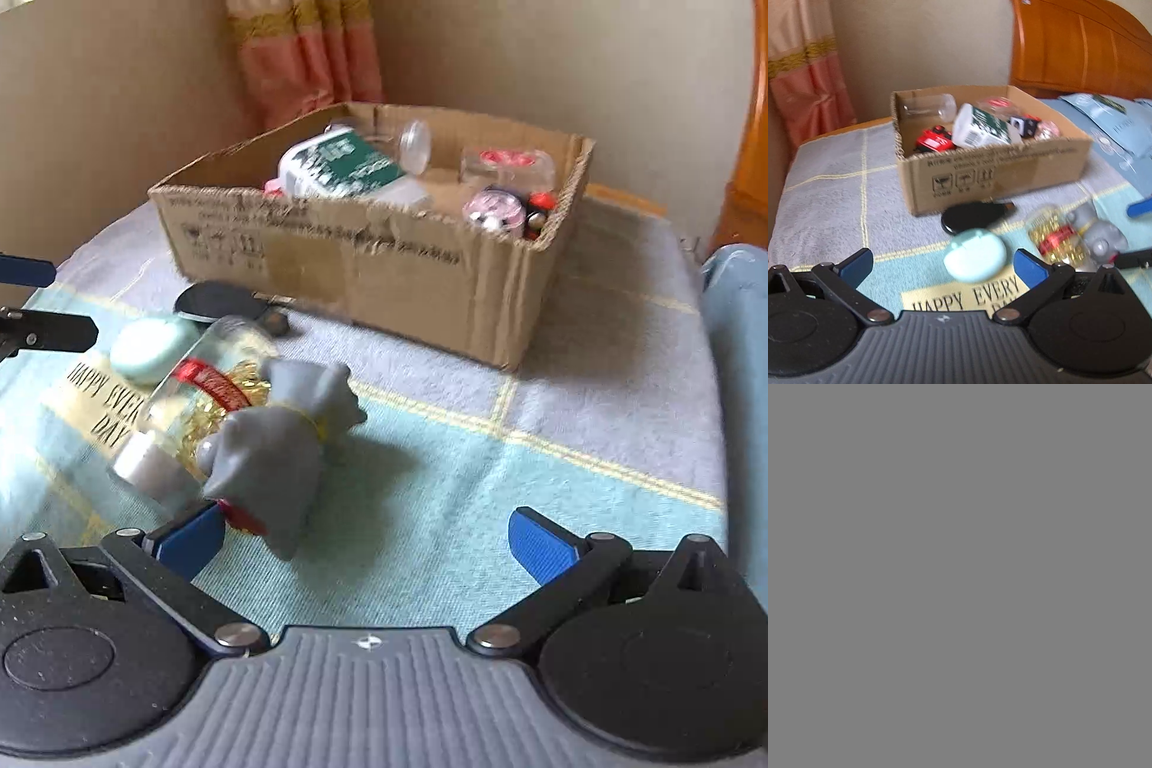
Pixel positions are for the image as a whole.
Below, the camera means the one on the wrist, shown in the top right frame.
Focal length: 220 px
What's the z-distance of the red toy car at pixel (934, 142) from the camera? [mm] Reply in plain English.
Somewhere near 277 millimeters.

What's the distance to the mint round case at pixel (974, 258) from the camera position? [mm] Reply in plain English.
187 millimeters or so.

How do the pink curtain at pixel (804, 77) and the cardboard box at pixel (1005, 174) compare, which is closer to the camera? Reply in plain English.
The cardboard box is nearer.

